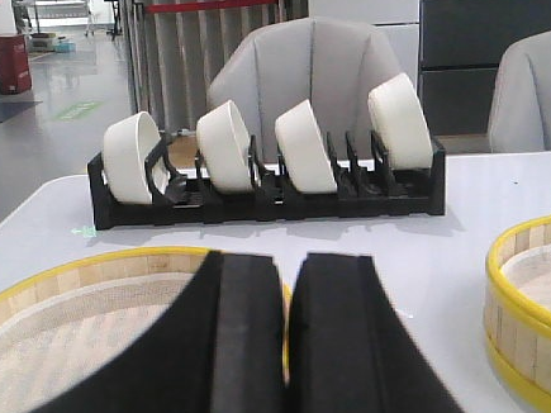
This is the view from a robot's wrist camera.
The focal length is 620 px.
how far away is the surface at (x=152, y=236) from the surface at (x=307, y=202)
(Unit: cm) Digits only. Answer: 17.7
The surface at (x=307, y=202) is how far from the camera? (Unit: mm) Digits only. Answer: 710
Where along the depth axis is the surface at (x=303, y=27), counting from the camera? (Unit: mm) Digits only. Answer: 1528
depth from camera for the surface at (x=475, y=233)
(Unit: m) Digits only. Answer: 0.661
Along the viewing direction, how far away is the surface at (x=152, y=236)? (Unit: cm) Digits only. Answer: 69.8
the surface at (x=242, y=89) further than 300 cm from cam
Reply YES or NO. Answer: NO
